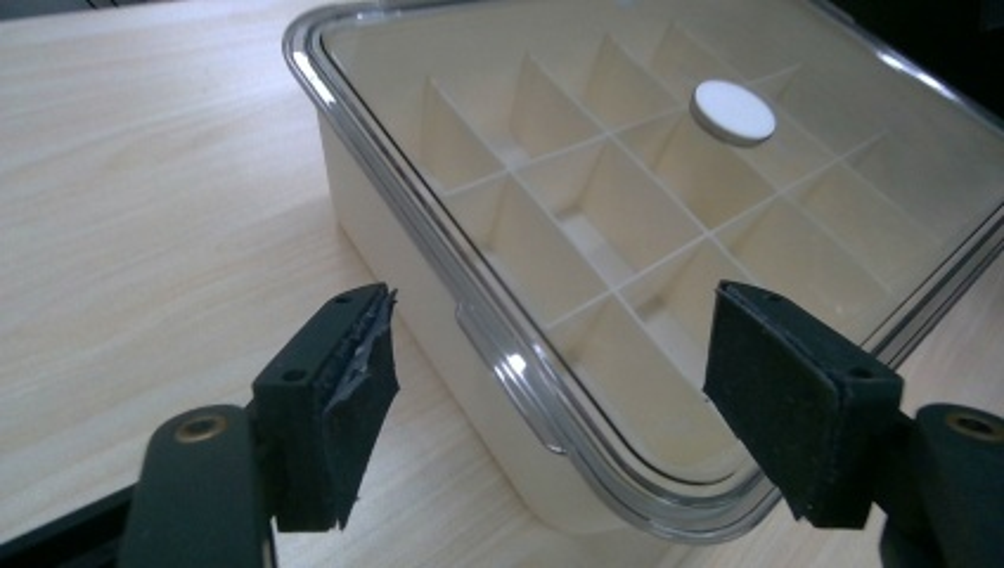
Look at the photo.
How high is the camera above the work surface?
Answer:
The camera is at 189 millimeters.
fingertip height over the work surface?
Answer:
The tips are 97 millimeters up.
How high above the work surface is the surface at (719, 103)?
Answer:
Its height is 82 millimeters.
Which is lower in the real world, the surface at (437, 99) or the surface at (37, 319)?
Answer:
It's the surface at (37, 319).
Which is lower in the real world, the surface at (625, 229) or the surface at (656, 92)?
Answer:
The surface at (625, 229) is lower.
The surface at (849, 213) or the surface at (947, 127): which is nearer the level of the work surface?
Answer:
It's the surface at (849, 213).
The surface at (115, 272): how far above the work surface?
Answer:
It's 0 millimeters up.
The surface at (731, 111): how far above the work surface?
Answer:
Its height is 82 millimeters.
